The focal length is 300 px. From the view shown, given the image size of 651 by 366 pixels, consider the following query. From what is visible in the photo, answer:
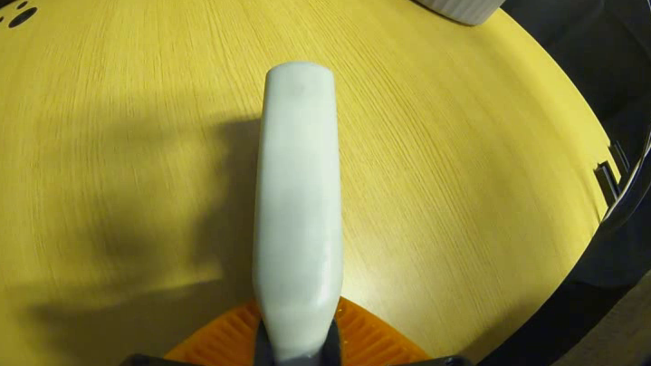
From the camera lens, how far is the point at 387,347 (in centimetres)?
9.5

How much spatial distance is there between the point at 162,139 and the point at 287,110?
116 mm

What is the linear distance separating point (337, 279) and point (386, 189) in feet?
0.394

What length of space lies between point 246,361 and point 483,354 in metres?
0.221

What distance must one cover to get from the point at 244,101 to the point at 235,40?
8.6cm

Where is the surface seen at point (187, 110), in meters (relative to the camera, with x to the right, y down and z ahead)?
(-0.104, -0.062, 0.195)

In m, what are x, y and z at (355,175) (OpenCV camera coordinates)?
(0.022, -0.006, 0.211)

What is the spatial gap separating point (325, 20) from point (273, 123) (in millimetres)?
240

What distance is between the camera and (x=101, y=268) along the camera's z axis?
5.47 inches

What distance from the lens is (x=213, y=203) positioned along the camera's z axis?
0.582 feet

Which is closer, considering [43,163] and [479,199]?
[43,163]

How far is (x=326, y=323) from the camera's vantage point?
0.337 ft

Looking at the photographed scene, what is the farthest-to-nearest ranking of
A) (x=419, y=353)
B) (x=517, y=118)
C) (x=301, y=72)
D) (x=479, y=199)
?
(x=517, y=118), (x=479, y=199), (x=301, y=72), (x=419, y=353)

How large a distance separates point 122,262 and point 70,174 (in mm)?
86

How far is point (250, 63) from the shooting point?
22.7 centimetres

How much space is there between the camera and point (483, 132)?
0.269 metres

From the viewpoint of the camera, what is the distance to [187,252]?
162mm

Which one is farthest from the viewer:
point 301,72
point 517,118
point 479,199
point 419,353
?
point 517,118

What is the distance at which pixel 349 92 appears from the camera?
0.241 m

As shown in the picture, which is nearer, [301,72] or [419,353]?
[419,353]

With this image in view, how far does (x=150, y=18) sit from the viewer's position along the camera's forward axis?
0.220 metres

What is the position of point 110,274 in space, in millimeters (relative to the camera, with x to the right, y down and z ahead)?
(-135, 71, 140)
